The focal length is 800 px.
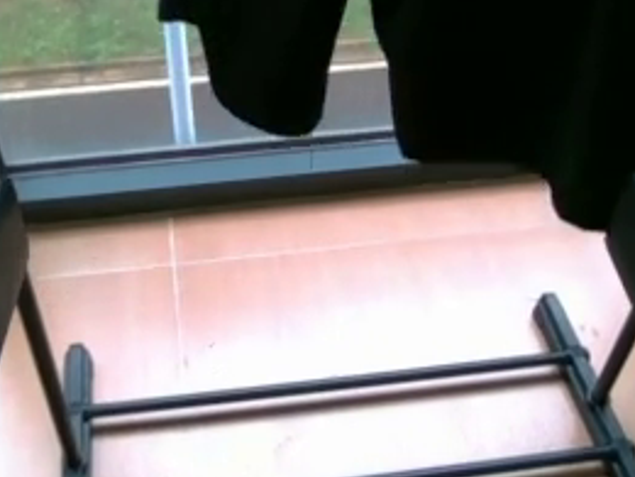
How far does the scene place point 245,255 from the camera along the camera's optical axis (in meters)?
1.484

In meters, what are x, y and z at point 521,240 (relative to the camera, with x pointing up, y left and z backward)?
(-0.004, -0.386, -1.559)

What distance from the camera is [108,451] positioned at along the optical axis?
3.965 feet

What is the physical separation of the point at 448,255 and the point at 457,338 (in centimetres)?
19.1

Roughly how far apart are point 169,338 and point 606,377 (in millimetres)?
708

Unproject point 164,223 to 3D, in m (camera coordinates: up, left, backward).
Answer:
(0.030, 0.300, -1.521)

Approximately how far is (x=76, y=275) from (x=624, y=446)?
960mm

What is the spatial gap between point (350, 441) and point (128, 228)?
0.592 m

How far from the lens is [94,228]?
149.7cm

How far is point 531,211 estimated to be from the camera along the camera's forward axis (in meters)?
1.616

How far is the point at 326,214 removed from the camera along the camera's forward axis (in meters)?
1.572

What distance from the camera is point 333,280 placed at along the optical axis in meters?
1.457

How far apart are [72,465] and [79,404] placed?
0.105 meters

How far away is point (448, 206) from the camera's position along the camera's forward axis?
161.3 cm

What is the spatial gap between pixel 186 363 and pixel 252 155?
447 mm

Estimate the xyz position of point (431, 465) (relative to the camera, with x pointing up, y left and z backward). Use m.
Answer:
(-0.347, -0.170, -1.230)

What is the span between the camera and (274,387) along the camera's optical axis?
50.20 inches

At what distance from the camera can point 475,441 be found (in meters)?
1.262
